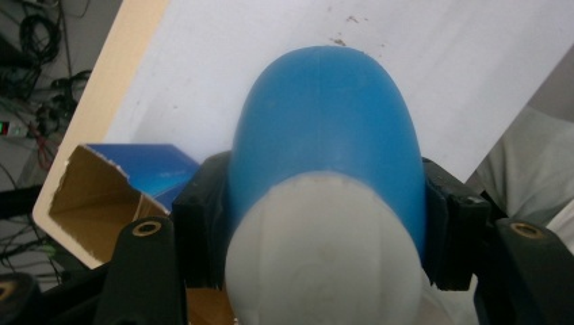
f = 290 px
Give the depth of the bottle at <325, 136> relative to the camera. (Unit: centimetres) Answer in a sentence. From the lens, the bottle at <325, 136> is about 7.3 cm away.
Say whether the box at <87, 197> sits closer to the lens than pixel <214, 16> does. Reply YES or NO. YES
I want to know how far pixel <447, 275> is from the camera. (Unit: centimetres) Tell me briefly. The depth at pixel <447, 275> is 7.8 cm.
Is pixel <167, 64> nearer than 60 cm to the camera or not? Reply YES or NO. YES
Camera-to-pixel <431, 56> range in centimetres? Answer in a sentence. Seen from the camera, pixel <431, 56> lies at a depth of 37.5 cm.
